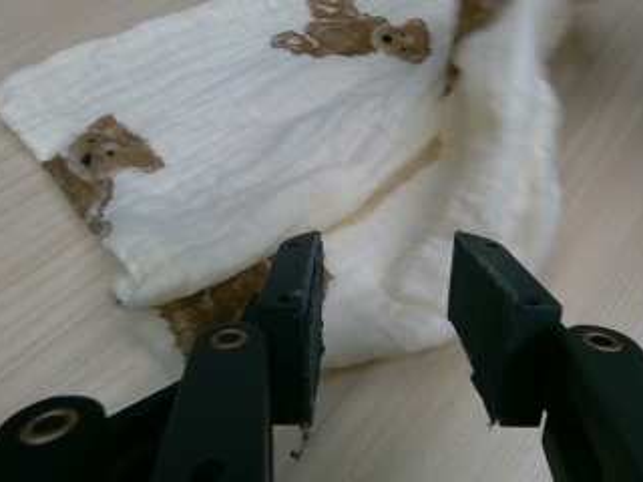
What margin of depth does pixel (288, 27) have over pixel (611, 219) (millimeters)? Leave out the unit. -> 58
Assess if pixel (429, 59) is at a larger distance from the camera than the cloth at (326, 151). Write 1 for yes and 0 for no. -> 1
Work out how far pixel (378, 73) is from the camera's viewpoint. I need it in millimeters. Leave out the unit. -> 212
How far apart are pixel (113, 75) and the cloth at (326, 151) in real space, point to point (millimeters)? Leave out the unit. -> 108
What's the depth to pixel (113, 75) (millimeters)? Leave out the unit. -> 208
Could you estimate how far pixel (27, 294) is from the camera (millimeters)? Leave out the unit. -> 153
What's the length of the vector from pixel (378, 73) to pixel (288, 27) (millimeters)? Leave out the unit. -> 56
